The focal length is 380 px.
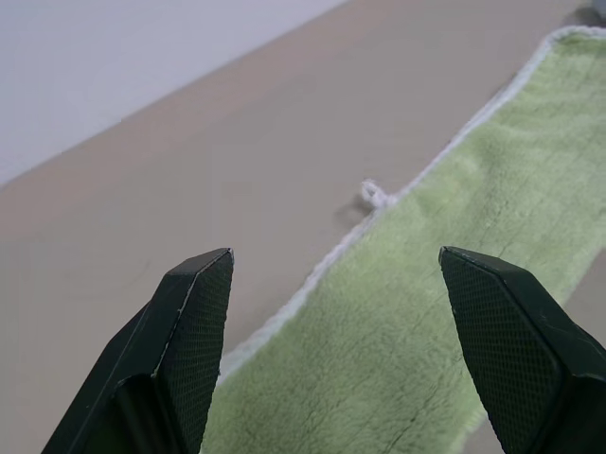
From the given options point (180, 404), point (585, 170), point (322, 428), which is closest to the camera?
point (180, 404)

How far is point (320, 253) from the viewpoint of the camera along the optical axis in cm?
22.5

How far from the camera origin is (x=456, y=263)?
0.096 metres

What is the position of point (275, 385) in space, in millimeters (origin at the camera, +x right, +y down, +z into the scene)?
(-13, 73, 173)

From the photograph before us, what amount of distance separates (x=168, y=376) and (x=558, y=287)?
18.0 cm

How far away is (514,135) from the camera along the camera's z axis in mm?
259

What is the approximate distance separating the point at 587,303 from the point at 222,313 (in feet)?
0.532

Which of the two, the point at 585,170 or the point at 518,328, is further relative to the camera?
the point at 585,170

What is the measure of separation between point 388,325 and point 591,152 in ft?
0.570

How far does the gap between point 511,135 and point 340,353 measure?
198 millimetres

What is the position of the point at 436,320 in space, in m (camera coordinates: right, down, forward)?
(0.062, 0.043, 0.175)

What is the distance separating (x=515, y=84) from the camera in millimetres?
304

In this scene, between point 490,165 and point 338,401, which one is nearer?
point 338,401

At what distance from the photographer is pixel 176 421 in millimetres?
63

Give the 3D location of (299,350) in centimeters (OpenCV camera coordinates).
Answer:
(-0.2, 5.9, 18.2)

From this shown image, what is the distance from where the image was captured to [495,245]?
0.197m

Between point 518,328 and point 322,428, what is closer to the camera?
point 518,328

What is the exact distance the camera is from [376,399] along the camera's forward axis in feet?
0.512

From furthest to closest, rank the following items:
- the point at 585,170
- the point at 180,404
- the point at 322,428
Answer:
the point at 585,170
the point at 322,428
the point at 180,404

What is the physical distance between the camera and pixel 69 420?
0.184 feet

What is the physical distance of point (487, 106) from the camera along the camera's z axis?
0.959 feet

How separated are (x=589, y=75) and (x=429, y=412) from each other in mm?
295

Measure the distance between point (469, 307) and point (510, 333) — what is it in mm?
19
